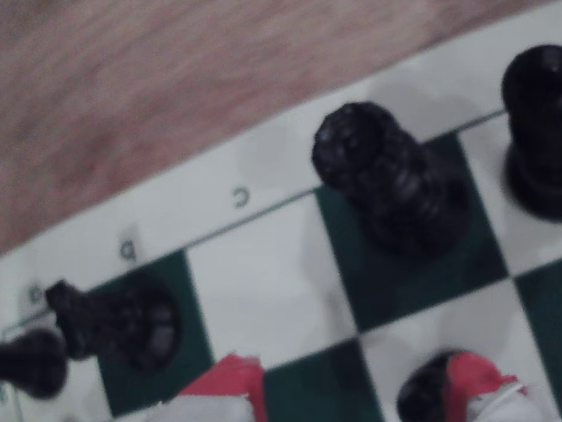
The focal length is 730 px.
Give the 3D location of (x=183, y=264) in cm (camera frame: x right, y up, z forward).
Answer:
(-2.6, -1.4, 19.0)

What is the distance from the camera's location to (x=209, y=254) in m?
0.188

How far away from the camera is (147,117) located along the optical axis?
205mm

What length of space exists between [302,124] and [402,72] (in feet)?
0.093

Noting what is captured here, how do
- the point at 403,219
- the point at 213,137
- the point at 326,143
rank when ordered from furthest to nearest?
the point at 213,137
the point at 403,219
the point at 326,143

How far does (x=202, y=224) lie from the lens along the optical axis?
19.0 cm

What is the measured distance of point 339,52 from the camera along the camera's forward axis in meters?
0.185

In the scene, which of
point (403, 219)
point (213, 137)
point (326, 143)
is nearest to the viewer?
point (326, 143)

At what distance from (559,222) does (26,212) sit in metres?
0.158

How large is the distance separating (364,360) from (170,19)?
11.6cm

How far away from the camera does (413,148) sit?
135mm

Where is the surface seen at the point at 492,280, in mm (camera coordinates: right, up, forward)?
(47, -15, 158)

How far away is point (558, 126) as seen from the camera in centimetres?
11.4

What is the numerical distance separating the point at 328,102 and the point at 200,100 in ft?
0.127

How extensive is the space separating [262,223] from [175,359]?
42 millimetres

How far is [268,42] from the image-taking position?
0.638ft

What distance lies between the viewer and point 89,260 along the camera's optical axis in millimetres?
203

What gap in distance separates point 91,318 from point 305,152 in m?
0.067

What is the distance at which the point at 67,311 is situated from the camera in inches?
6.20

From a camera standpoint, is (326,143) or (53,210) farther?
(53,210)

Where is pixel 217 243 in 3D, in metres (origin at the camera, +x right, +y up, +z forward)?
(-0.016, -0.008, 0.187)

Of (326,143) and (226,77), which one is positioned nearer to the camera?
(326,143)
